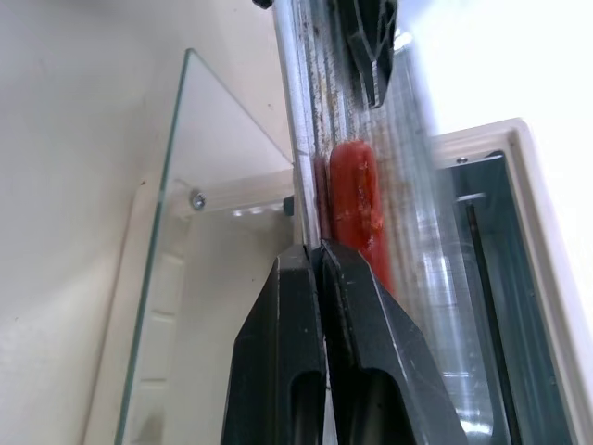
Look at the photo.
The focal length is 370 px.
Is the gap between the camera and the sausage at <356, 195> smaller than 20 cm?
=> yes
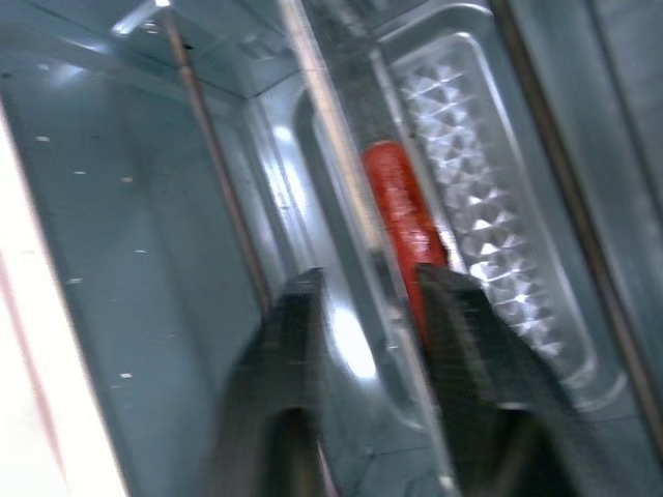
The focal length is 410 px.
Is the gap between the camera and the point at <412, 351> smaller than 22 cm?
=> yes
